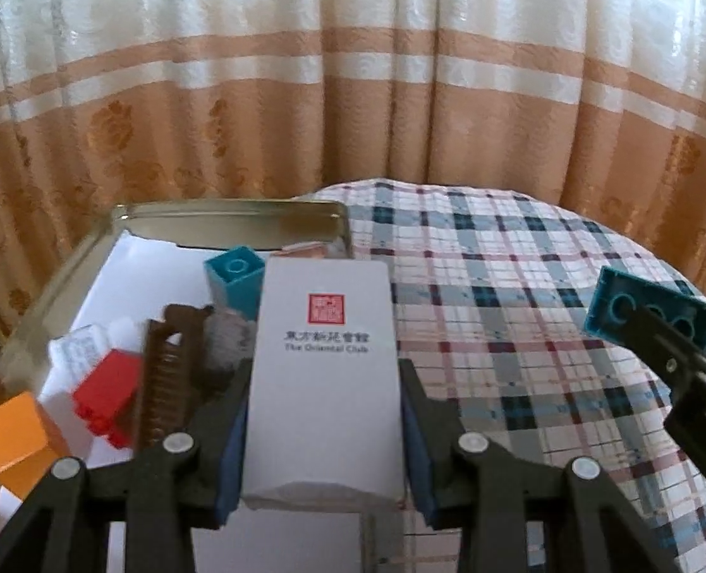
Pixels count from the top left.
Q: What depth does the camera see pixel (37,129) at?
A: 0.426 m
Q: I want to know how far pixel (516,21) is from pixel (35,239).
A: 0.934 m
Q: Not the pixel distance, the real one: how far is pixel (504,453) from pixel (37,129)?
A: 0.700 m
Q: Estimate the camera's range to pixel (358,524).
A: 0.152 m
